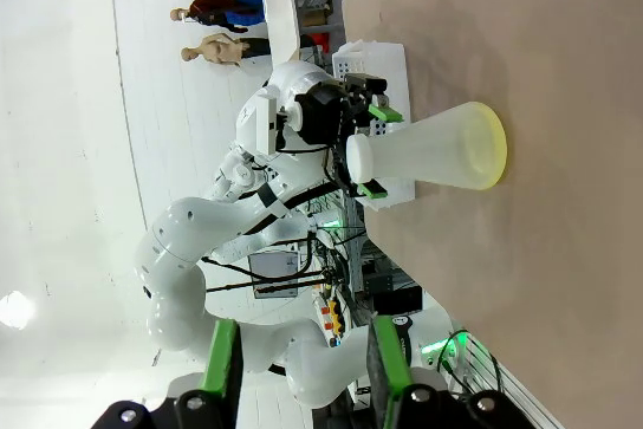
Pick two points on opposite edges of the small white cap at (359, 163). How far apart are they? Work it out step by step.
Physical span ≈ 5.3 cm
Edge pixels: (358, 134), (361, 182)
Span in pixels = √((361 - 358)² + (182 - 134)²) = 48 px
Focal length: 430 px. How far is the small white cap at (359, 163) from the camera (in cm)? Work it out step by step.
Depth = focal length × physical span / span in pixels = 430 × 5.3 / 48 = 47.5 cm
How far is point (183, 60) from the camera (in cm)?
406.5
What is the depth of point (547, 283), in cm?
38.4
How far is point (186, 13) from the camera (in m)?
3.688
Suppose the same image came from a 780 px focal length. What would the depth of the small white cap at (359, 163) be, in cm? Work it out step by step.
Depth = focal length × physical span / span in pixels = 780 × 5.3 / 48 = 86.1 cm
